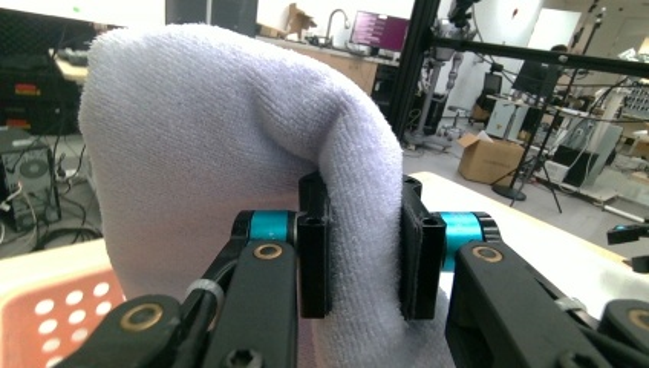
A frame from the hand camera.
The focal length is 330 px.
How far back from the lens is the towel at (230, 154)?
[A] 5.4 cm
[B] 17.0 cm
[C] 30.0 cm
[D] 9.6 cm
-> [D]
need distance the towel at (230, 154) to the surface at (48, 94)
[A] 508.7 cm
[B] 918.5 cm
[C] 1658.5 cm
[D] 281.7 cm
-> [D]
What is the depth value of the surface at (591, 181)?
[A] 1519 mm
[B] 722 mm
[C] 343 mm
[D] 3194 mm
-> [D]
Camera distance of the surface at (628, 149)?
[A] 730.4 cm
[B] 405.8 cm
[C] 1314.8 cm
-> [B]
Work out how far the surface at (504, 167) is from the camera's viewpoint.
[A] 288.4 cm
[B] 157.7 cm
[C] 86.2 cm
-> [A]
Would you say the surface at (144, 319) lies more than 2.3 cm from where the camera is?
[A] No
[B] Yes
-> [B]
